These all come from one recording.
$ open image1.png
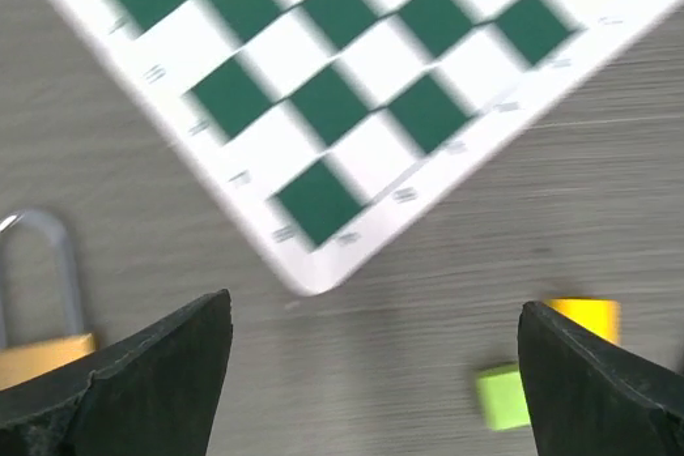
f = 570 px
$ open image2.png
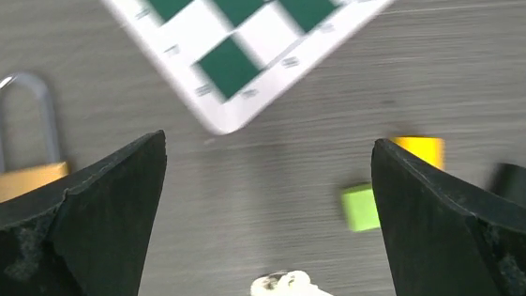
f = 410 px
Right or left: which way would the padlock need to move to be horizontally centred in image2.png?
right
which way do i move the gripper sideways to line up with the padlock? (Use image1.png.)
left
